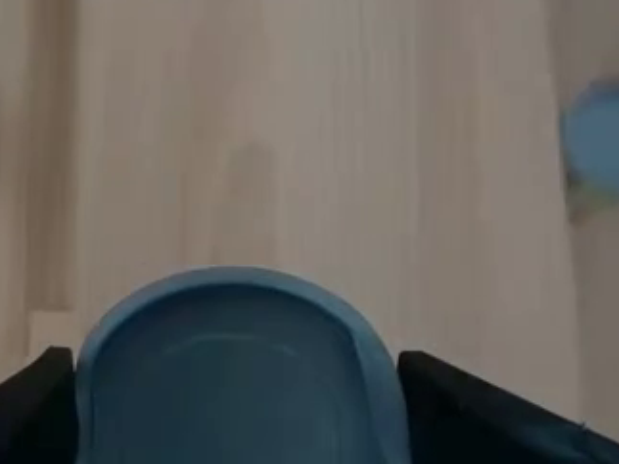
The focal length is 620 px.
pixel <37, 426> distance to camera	7.2 cm
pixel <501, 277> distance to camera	26.5 cm
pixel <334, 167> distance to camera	26.5 cm
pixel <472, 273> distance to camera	26.3 cm
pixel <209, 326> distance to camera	10.9 cm
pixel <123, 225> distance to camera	24.8 cm
